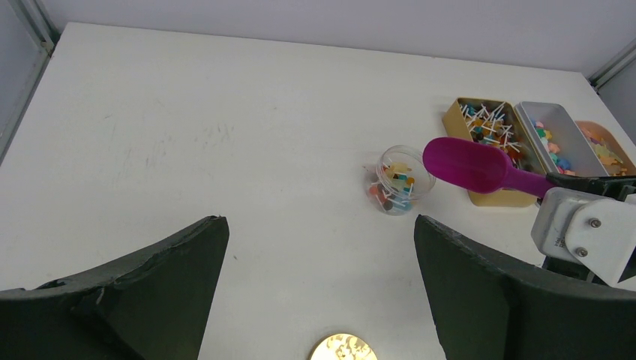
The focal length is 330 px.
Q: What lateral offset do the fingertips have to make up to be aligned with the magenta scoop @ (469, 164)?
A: Something like 180 mm right.
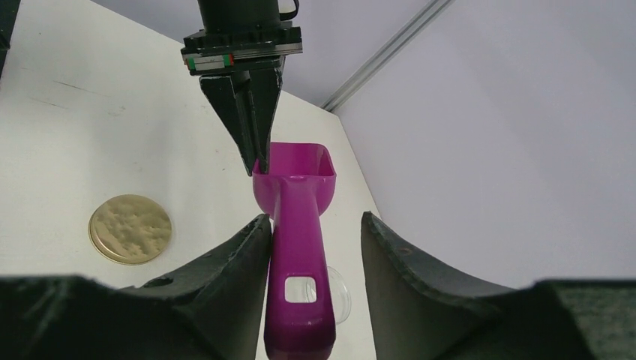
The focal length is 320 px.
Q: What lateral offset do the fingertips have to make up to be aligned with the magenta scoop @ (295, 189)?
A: Something like 10 mm left.
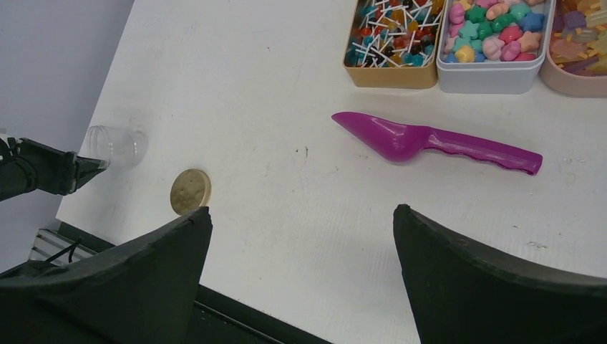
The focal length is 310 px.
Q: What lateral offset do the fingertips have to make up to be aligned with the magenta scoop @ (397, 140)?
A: Something like 107 mm right.
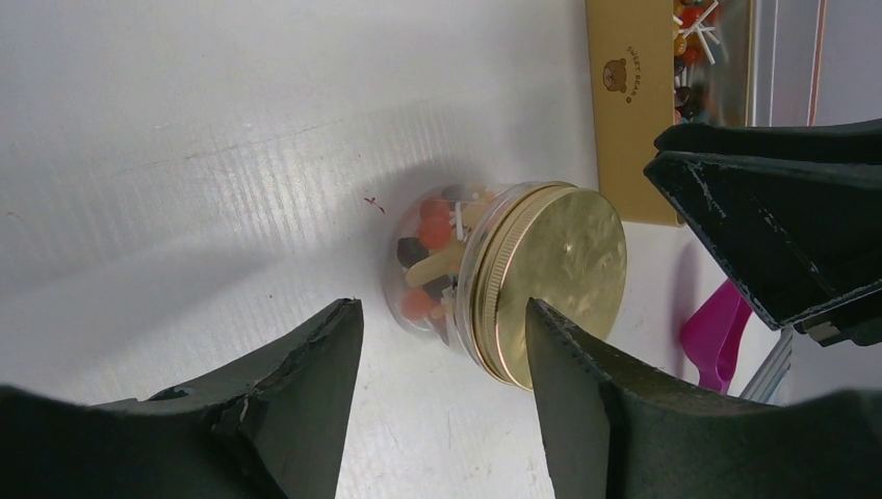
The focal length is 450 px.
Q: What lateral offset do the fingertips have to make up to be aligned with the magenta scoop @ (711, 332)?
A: Something like 231 mm right.
